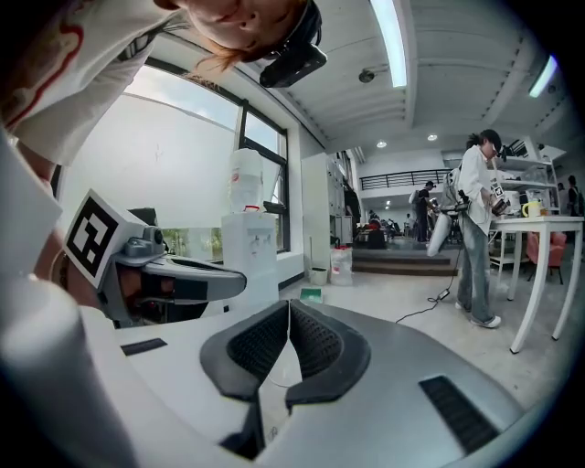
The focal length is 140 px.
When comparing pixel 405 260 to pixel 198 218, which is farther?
pixel 405 260

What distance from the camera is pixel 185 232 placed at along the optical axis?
3.757 feet

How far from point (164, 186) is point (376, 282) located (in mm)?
2582

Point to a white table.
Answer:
(548, 219)

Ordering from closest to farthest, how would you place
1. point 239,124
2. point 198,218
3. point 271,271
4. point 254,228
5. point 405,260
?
point 254,228 < point 271,271 < point 198,218 < point 239,124 < point 405,260

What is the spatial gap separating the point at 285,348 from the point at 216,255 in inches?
44.42

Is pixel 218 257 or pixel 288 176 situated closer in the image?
pixel 218 257

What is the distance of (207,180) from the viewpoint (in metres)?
1.325

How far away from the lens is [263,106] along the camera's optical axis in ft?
5.328

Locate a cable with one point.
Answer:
(432, 301)

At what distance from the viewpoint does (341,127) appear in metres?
2.500

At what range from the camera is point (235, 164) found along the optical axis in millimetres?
892

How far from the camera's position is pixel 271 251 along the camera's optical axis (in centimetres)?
102.7

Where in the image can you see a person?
[474, 228]

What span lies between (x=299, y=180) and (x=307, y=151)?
0.915m

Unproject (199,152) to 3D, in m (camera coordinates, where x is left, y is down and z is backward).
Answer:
(0.997, -0.864, -1.235)

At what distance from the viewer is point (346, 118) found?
7.252 feet

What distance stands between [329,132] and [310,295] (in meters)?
3.278

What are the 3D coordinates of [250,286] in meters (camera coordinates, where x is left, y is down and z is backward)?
(0.258, 0.366, -0.845)

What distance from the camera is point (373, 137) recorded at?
2.372 meters
